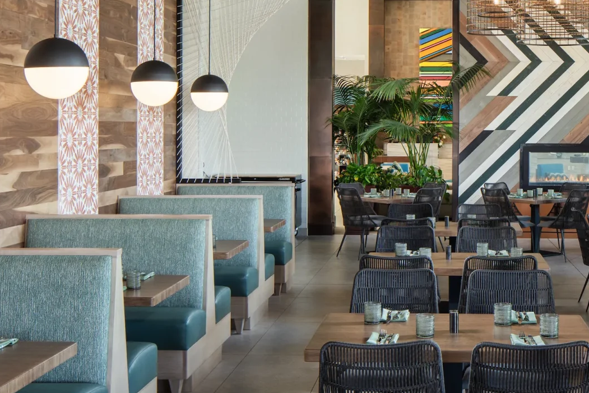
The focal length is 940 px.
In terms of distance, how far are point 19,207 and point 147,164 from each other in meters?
2.70

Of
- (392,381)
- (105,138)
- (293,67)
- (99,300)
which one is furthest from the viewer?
(293,67)

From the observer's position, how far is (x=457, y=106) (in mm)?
13636

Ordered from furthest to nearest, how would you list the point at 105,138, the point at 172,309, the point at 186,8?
the point at 186,8 → the point at 105,138 → the point at 172,309

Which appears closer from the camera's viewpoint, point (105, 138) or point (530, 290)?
point (530, 290)

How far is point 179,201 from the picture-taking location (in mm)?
8110

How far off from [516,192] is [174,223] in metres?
7.37

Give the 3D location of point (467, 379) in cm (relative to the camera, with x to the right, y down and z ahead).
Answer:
(71, 75, 380)

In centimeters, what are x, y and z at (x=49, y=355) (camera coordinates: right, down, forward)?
(-94, 62, 388)

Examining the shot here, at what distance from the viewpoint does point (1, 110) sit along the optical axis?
20.5 feet

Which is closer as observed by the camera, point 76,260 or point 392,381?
point 392,381

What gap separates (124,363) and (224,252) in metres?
1.96

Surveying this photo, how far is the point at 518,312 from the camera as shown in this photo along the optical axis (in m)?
4.45

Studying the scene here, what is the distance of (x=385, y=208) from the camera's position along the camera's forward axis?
530 inches

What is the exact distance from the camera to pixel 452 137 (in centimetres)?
1385

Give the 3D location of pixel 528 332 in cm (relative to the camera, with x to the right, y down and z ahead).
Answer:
(102, 60, 402)

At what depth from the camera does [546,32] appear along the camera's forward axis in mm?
12847

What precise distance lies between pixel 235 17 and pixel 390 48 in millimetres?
8232

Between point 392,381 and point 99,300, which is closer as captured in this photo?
point 392,381

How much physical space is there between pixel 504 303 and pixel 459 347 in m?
1.07

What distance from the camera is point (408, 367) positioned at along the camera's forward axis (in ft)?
11.1

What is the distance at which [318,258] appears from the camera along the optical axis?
39.1 ft

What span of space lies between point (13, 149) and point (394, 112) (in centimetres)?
819
